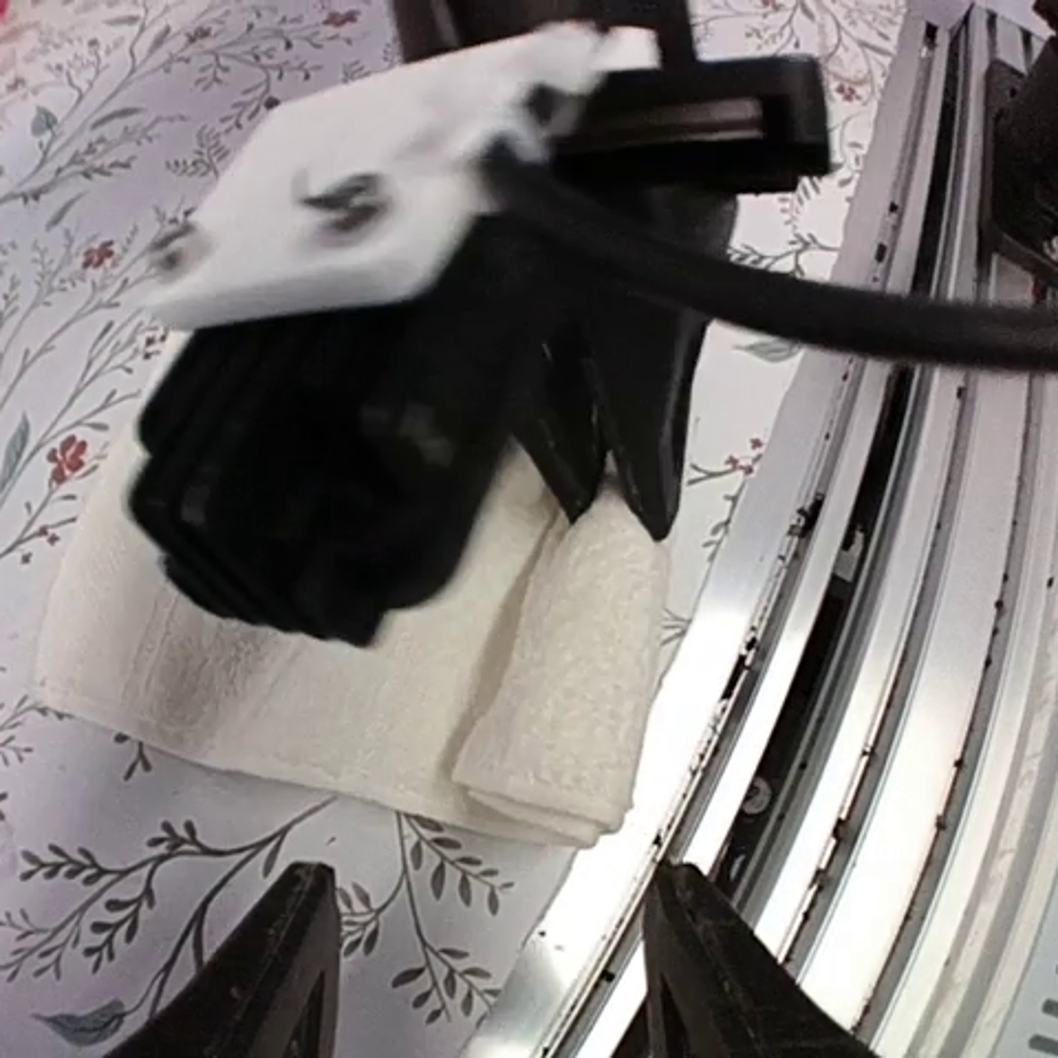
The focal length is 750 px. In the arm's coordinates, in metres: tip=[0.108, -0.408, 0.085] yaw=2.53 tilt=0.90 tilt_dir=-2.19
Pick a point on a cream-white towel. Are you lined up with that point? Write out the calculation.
Cream-white towel: pixel (530, 754)
Spot straight below the gripper: (491, 883)
Offset right in the image ≈ 0.007 m
Offset up in the image ≈ 0.027 m
Image right, in the arm's axes = (cos(yaw), sin(yaw)) = (cos(2.53), sin(2.53)) = (-0.819, 0.574)
Image up, in the arm's axes = (-sin(yaw), cos(yaw)) = (-0.574, -0.819)
Move = offset right × image right + offset up × image up = 0.007 × (-0.819, 0.574) + 0.027 × (-0.574, -0.819) = (-0.021, -0.018) m
Target = tip + move = (0.108, -0.408) + (-0.021, -0.018) = (0.087, -0.426) m
Length of the move = √((-0.021)² + (-0.018)²) = 0.028 m
Lined up (within 0.02 m)? 0.028 ≥ 0.02, so no
